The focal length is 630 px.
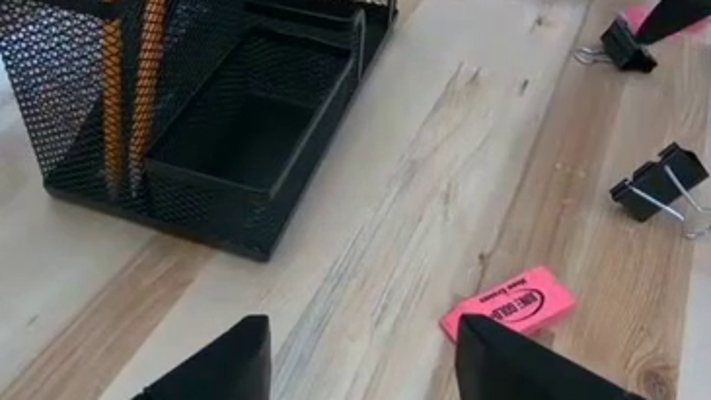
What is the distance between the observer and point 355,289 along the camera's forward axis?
0.24 meters

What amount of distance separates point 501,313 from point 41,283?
0.17 m

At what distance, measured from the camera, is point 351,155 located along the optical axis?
0.991ft

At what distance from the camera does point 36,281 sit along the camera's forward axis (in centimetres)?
23.2

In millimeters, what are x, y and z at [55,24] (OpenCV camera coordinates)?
(-96, -56, 198)

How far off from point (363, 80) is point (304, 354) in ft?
0.57

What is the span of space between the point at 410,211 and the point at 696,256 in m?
0.12

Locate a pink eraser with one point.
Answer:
(507, 301)

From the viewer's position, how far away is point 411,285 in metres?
0.25

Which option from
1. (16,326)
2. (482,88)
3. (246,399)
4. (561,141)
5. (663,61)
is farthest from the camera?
(663,61)

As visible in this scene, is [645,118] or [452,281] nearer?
[452,281]

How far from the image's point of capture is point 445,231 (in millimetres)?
273

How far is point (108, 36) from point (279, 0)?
0.685 ft

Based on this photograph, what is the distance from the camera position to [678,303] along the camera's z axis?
0.26 metres

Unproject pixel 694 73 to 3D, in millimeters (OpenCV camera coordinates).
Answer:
(195, -73, 382)

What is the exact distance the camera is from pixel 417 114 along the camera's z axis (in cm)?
33.1

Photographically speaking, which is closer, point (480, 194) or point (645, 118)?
point (480, 194)

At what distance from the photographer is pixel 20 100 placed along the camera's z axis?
0.23 m
